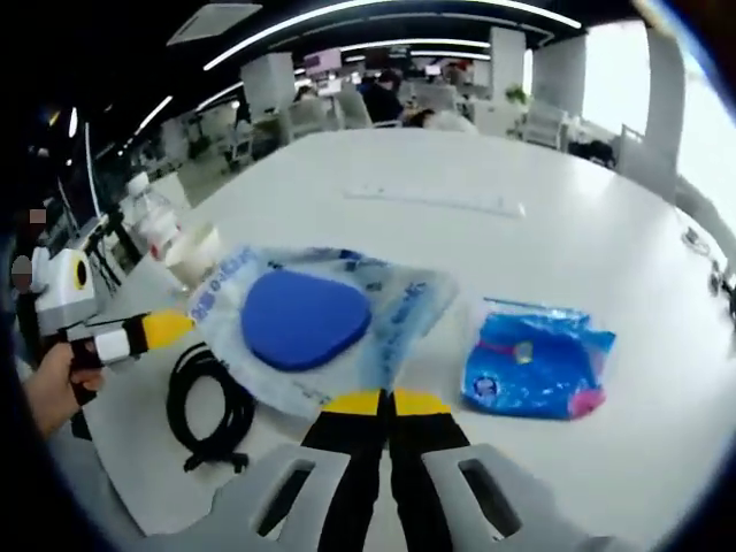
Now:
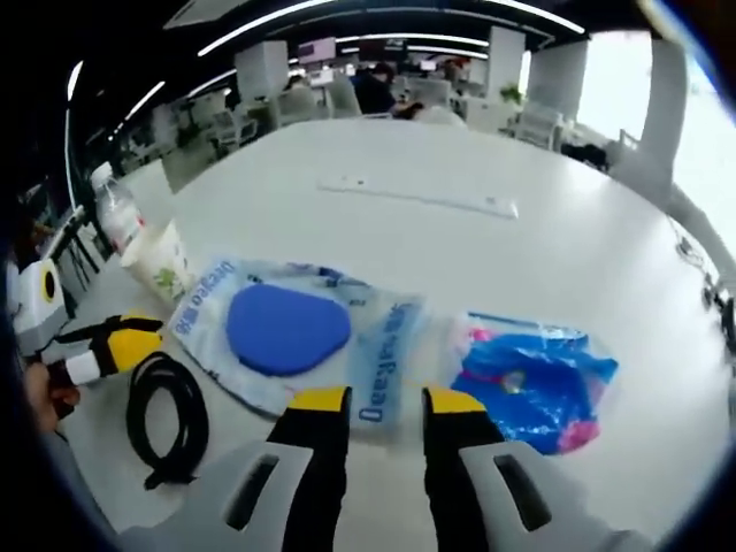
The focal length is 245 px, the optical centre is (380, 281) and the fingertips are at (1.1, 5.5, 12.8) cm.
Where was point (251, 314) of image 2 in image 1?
[268, 302]
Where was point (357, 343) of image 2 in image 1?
[372, 331]
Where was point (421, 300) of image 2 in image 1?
[438, 285]
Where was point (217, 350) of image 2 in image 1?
[231, 339]
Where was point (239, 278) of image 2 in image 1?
[260, 265]
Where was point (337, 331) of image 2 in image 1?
[353, 319]
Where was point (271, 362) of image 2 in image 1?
[283, 356]
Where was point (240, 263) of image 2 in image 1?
[263, 251]
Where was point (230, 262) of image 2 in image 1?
[252, 249]
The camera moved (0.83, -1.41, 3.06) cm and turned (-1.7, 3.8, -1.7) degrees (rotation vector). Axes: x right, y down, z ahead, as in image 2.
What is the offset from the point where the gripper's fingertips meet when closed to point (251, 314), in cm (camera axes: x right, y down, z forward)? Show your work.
Match in image 1: (268, 302)
Lens distortion: too large to triangulate
Depth ~ 17.6 cm
Right of the camera ~ -10.5 cm
Down from the camera ~ 2.7 cm
From the fingertips = (right, down, depth) - fingertips = (-10.5, 2.7, 17.6) - (1.1, 5.5, 12.8) = (-11.6, -2.8, 4.8) cm
Between the fingers? no
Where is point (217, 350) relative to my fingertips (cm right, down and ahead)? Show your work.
Match in image 1: (231, 339)
Lens distortion: too large to triangulate
Depth ~ 15.6 cm
Right of the camera ~ -12.9 cm
Down from the camera ~ 5.5 cm
From the fingertips = (right, down, depth) - fingertips = (-12.9, 5.5, 15.6) - (1.1, 5.5, 12.8) = (-14.0, 0.0, 2.8) cm
Between the fingers? no
